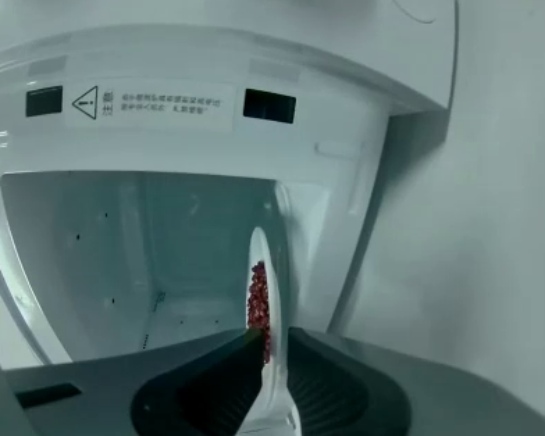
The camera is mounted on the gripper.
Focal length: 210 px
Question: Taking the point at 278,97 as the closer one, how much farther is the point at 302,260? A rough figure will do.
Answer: roughly 5cm

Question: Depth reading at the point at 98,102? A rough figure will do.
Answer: roughly 7cm

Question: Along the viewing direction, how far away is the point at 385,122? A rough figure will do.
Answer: roughly 10cm

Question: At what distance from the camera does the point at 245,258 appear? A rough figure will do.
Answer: roughly 39cm

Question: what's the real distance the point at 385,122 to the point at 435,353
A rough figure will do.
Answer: roughly 12cm

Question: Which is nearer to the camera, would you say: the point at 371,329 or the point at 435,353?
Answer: the point at 435,353

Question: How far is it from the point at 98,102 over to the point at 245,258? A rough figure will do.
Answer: roughly 34cm

